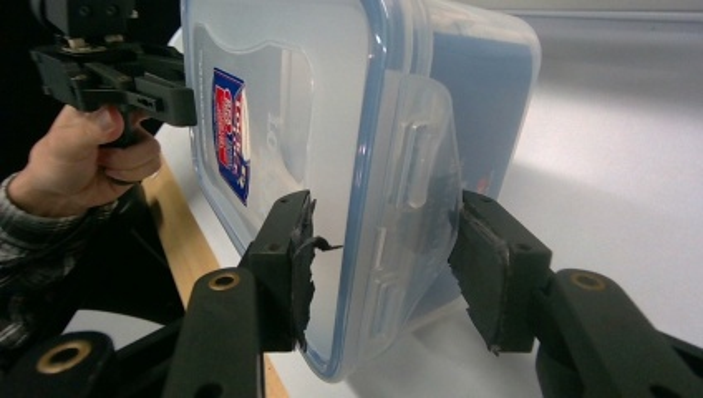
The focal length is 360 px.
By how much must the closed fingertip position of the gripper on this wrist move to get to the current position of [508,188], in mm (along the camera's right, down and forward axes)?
(63, -11, 53)

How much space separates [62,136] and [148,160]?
60 mm

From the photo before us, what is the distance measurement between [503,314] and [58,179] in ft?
1.037

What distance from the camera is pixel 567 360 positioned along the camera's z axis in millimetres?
60

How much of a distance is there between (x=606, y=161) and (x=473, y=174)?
76 millimetres

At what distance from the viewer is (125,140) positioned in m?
0.278

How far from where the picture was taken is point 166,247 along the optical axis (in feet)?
1.095

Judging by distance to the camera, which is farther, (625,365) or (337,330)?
(337,330)

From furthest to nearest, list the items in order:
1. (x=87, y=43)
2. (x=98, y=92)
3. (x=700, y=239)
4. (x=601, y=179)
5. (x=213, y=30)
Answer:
(x=87, y=43), (x=98, y=92), (x=213, y=30), (x=601, y=179), (x=700, y=239)

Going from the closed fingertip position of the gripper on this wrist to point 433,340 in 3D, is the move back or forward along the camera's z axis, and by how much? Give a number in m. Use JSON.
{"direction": "forward", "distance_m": 0.043}

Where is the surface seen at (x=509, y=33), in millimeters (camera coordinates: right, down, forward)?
(40, -41, 90)

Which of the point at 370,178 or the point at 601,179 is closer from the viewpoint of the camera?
the point at 370,178

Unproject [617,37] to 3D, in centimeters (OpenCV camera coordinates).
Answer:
(12.2, -7.4, 16.4)

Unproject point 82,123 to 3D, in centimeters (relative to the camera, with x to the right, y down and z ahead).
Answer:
(-18.0, -5.0, 24.0)

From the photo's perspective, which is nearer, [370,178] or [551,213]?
[370,178]

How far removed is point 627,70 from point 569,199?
0.064 metres

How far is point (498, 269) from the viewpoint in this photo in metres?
0.073

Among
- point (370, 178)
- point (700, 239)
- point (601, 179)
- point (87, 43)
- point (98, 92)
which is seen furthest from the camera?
point (87, 43)

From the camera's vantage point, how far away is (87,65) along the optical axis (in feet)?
0.750

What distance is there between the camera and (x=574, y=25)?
0.589ft

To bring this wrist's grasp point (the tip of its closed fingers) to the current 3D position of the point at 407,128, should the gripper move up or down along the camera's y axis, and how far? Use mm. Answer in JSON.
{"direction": "up", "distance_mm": 21}

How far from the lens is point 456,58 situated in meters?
0.080

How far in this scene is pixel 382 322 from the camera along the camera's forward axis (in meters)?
0.098

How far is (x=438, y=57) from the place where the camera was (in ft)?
0.250

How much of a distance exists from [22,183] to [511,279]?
354 millimetres

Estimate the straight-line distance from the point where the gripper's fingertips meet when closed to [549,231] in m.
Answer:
0.080

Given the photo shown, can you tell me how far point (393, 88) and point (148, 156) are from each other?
283mm
